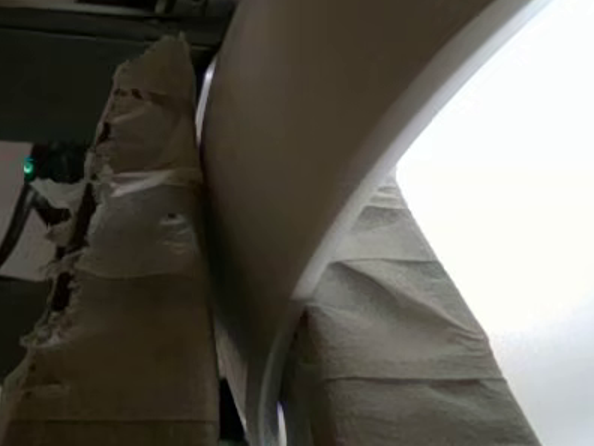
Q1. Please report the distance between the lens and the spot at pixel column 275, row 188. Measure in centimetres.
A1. About 10.5 cm.

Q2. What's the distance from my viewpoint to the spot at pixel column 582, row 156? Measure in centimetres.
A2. About 20.3 cm.

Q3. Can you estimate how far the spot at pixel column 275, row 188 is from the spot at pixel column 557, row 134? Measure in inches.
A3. About 4.3 in.

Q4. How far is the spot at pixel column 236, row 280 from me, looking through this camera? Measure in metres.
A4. About 0.110 m.

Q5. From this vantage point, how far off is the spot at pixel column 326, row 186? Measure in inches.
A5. About 3.9 in.

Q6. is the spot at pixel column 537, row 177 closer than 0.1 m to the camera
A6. No.

